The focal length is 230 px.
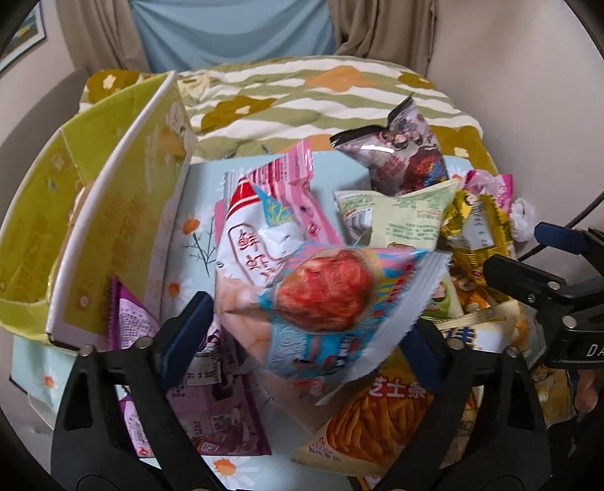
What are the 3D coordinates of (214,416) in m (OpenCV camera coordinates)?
(-0.049, 0.105, 0.094)

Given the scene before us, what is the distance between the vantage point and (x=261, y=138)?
1.938 feet

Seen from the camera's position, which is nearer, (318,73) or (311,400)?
(311,400)

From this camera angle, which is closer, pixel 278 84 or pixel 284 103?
pixel 284 103

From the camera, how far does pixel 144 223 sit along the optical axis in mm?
167

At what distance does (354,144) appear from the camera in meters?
0.193

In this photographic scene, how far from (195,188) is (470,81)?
1180mm

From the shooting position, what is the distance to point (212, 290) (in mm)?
200

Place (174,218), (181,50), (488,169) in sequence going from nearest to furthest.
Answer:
(174,218)
(488,169)
(181,50)

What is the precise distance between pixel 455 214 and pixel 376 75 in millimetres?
923

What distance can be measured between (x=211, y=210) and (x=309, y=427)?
0.230 meters

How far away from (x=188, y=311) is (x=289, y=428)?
0.450 ft

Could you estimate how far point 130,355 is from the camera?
5.6 cm

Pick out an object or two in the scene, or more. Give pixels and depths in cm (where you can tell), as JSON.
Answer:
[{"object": "purple packet", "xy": [211, 404], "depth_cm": 9.7}, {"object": "pink wrapper", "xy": [290, 170], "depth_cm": 18.7}, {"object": "dark cookie bag", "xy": [408, 158], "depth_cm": 18.2}, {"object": "orange cheese-stick bag", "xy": [362, 427], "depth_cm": 8.1}, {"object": "yellow-green cardboard box", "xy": [56, 235]}, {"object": "white shrimp-chip bag", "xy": [253, 242], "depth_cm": 11.2}]

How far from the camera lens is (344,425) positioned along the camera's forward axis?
0.285ft

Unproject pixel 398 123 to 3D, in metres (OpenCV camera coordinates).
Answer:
(0.093, -0.102, 0.190)

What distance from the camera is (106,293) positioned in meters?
0.107

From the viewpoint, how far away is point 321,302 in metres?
0.077
